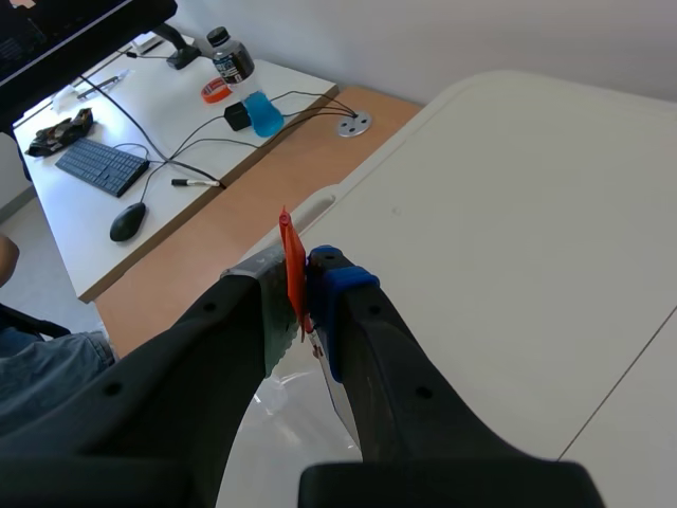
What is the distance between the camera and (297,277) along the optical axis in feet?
0.375

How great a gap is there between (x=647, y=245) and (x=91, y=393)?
12.63 inches

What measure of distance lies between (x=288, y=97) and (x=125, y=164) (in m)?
0.436

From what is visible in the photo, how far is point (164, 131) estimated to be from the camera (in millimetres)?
1074

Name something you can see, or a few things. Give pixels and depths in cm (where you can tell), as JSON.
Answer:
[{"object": "keyboard", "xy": [101, 163], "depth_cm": 106.2}, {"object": "orange handle", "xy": [291, 270]}]

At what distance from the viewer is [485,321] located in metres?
0.280

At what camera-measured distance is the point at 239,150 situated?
896 mm

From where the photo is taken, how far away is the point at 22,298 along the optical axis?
207.3cm

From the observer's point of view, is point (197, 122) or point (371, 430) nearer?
point (371, 430)

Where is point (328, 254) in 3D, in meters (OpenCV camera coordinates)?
(-0.005, 0.001, 0.123)

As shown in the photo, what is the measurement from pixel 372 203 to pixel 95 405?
0.332 metres

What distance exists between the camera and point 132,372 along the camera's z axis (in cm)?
6.8

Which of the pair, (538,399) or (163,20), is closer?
(538,399)

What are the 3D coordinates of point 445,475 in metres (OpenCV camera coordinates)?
(0.011, 0.024, 0.043)

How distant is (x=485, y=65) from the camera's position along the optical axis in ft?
2.045

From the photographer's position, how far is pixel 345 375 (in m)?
0.100

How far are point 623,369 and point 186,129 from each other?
1050 millimetres

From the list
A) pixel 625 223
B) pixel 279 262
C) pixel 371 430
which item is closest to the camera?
pixel 371 430
